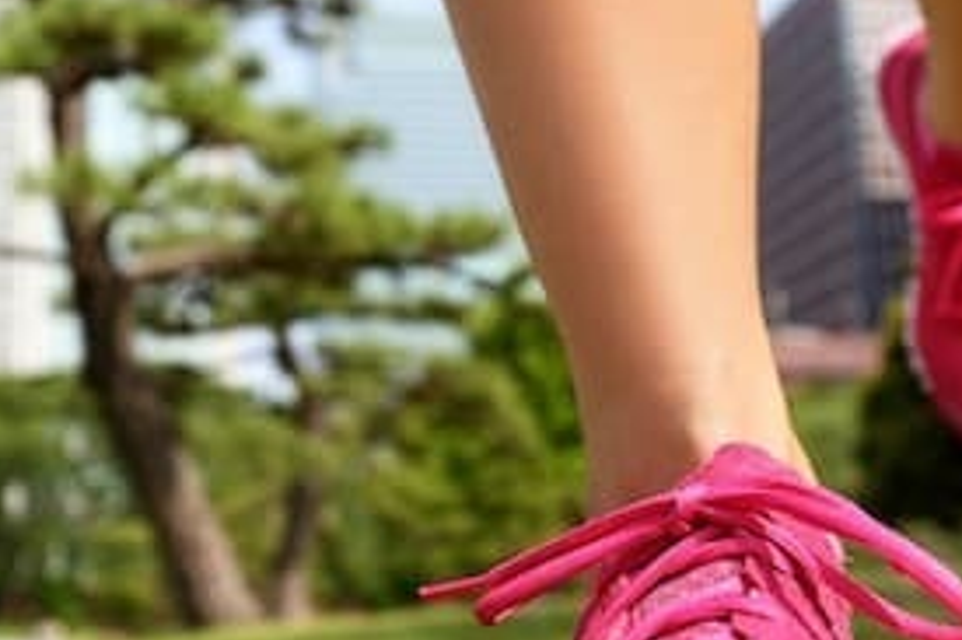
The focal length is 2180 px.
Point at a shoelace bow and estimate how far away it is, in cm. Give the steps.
Position in the image: (736, 603)
Endpoints: (428, 596), (946, 568)
Apparent size = sqrt((946 - 428)**2 + (596 - 568)**2) = 519 px
Physical size ~ 11.3 cm
Distance from the camera = focal length * physical size / apparent size = 2180 * 11.3 / 519 = 47.5 cm
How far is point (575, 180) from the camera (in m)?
0.48
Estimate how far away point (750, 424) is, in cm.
48.5
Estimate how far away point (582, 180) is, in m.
0.48
